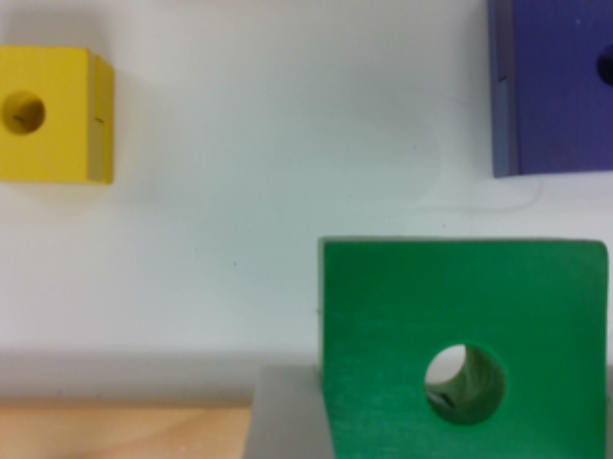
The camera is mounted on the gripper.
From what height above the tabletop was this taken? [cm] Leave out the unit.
24.6
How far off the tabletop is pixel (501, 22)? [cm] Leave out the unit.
1.6
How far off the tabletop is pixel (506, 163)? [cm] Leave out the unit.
1.5
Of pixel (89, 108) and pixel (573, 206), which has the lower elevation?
pixel (573, 206)
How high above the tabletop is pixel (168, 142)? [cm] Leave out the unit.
0.0
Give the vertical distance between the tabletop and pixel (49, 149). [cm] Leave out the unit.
2.7
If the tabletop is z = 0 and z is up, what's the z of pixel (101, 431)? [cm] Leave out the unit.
1.6
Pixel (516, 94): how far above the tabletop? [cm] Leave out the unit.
2.6
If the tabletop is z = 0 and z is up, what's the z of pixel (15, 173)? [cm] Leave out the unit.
2.7
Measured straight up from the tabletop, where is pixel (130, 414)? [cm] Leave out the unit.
1.7
